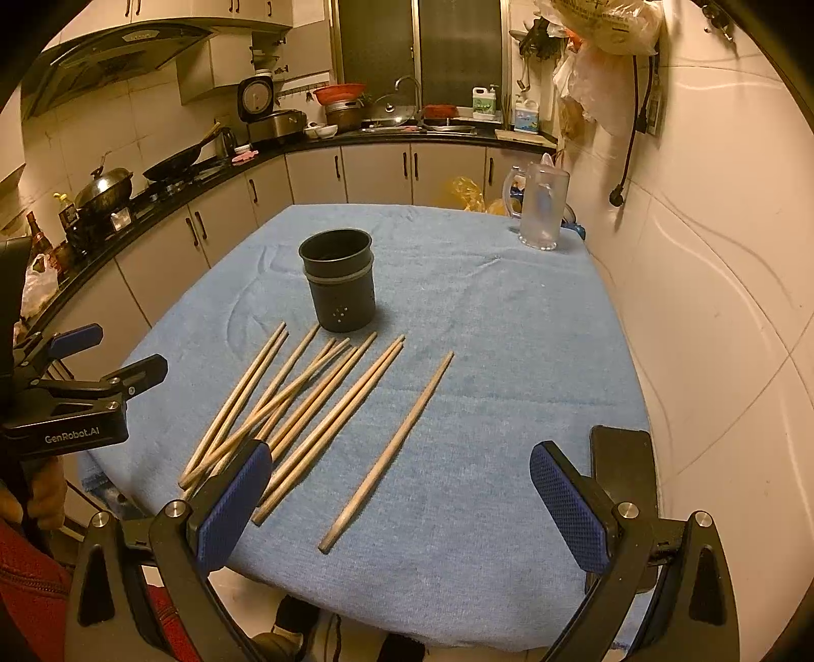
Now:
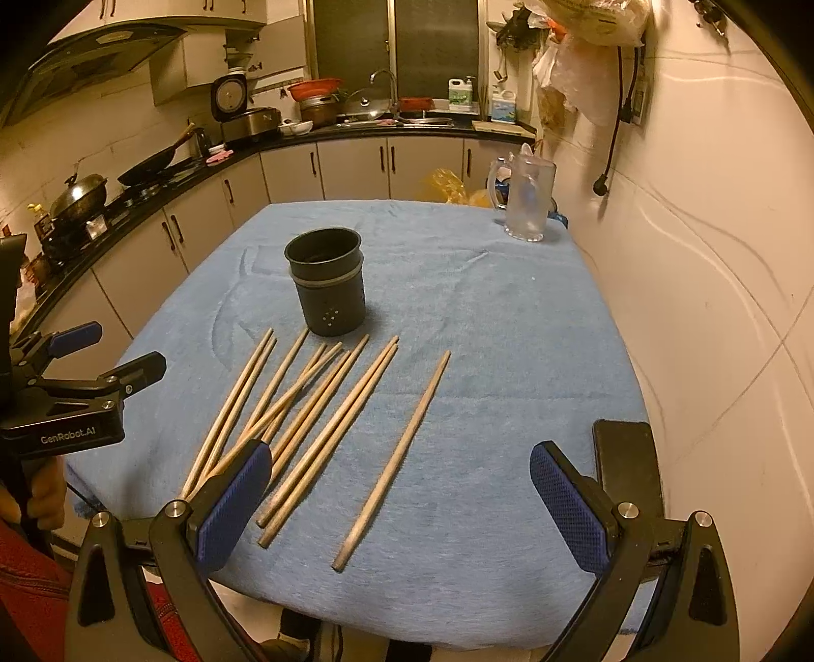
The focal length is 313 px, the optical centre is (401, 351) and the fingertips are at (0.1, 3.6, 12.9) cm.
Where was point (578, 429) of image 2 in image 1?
[578, 433]
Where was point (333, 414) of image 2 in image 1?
[335, 405]
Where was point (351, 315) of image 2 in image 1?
[361, 313]
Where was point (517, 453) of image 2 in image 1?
[514, 453]
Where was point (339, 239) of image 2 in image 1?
[351, 239]
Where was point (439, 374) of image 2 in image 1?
[440, 373]
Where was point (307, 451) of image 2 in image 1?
[307, 438]
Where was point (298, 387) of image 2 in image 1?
[305, 378]
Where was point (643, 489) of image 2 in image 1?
[642, 495]
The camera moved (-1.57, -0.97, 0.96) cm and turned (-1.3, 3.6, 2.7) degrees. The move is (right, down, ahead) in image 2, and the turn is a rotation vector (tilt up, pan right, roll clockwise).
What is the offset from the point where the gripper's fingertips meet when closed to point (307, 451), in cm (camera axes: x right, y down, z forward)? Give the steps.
In image 1: (307, 438)
Lens distortion: too large to triangulate
Estimated depth ≈ 24.7 cm
Right of the camera ≈ -7.9 cm
Down from the camera ≈ 8.4 cm
Offset = (right, down, depth) − fingertips = (-7.9, 8.4, 24.7) − (0.1, 3.6, 12.9) = (-8.0, 4.8, 11.8) cm
If I closed now, would that point be between the fingertips? no
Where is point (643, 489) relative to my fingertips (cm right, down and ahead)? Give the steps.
In image 1: (642, 495)
Lens distortion: too large to triangulate
Estimated depth ≈ 20.0 cm
Right of the camera ≈ 22.1 cm
Down from the camera ≈ 12.6 cm
Offset = (right, down, depth) − fingertips = (22.1, 12.6, 20.0) − (0.1, 3.6, 12.9) = (22.0, 9.0, 7.1) cm
If I closed now, would that point be between the fingertips? no
